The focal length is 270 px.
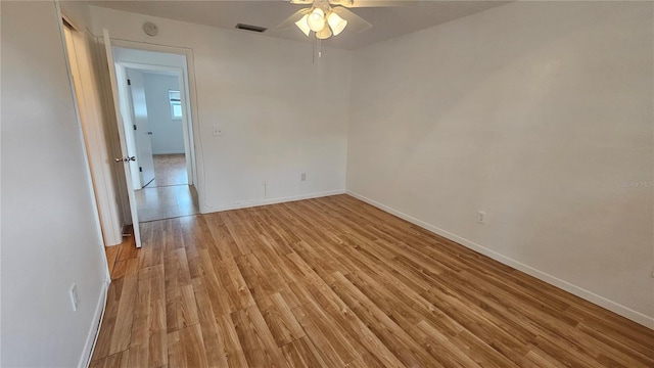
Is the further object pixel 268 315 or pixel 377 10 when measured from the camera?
pixel 377 10

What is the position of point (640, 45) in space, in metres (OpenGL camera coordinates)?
(2.00, 0.88, -1.72)

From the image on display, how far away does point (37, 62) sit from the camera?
1.32 meters

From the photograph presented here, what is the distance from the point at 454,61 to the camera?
110 inches

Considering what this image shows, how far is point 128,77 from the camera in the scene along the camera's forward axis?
4422 mm

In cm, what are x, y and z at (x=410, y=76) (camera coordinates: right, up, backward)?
(102, 132, -331)

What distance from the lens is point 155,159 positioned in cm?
779

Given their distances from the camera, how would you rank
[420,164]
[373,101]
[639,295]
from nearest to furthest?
[639,295] < [420,164] < [373,101]

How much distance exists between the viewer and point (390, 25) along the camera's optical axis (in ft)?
9.71

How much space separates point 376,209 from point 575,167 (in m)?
2.34

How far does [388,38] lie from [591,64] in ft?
7.12

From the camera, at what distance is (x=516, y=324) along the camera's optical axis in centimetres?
182

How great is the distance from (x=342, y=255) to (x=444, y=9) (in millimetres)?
2506

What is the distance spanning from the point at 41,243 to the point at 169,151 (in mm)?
8583

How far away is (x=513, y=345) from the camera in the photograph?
1.66 metres

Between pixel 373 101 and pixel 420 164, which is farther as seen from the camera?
pixel 373 101

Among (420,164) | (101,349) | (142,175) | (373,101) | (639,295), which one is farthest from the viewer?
(142,175)

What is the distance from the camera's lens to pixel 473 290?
2.17m

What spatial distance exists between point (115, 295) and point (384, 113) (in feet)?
11.4

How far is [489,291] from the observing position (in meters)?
2.16

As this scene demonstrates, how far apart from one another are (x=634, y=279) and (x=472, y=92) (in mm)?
1898

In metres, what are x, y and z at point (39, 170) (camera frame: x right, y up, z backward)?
(-1.28, 0.06, -1.20)

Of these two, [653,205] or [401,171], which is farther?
[401,171]
